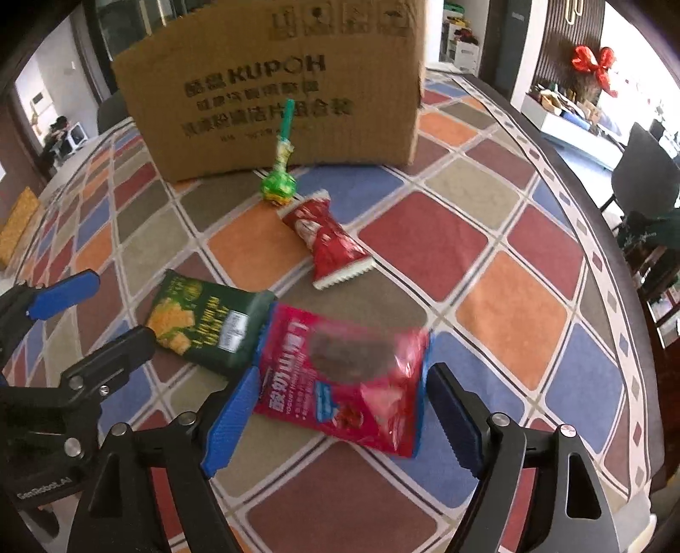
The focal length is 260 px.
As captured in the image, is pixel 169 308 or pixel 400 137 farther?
pixel 400 137

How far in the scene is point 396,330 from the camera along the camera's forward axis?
132 mm

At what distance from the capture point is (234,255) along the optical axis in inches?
6.26

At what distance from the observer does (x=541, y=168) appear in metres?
0.20

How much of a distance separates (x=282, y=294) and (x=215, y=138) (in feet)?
0.46

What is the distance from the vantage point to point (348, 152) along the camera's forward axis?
179 mm

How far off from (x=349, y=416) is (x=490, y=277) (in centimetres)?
11.5

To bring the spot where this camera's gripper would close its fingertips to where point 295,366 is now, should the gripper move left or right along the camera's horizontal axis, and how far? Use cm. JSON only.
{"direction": "left", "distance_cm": 2.2}

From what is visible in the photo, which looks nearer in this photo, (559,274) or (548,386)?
(548,386)

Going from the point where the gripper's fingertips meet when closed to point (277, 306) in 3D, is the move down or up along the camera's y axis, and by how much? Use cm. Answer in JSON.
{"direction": "up", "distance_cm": 3.0}

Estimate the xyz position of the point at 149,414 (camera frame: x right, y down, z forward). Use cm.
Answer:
(-11.6, 7.3, 11.2)

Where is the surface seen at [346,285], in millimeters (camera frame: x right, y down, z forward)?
(1, -4, 145)

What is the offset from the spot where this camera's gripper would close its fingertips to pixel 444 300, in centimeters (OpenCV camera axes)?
(5.5, -3.2, 0.9)

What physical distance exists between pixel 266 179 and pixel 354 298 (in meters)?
0.10

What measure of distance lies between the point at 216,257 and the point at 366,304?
104 mm

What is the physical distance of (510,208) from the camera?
0.560 feet

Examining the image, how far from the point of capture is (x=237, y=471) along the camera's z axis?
0.10 m

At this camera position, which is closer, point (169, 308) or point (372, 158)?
point (169, 308)

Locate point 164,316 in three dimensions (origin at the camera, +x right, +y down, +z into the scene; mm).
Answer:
(-108, 14, 130)

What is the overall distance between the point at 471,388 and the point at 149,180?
35.8 centimetres

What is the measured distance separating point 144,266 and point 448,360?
0.22 meters

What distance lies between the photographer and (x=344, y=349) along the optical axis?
0.11m

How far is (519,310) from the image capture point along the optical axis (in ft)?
0.43

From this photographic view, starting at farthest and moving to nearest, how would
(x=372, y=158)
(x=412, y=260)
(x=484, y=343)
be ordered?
1. (x=372, y=158)
2. (x=412, y=260)
3. (x=484, y=343)

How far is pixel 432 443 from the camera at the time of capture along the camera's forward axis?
0.10 metres

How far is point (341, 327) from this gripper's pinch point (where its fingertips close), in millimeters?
23

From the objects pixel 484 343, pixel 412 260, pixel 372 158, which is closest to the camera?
pixel 484 343
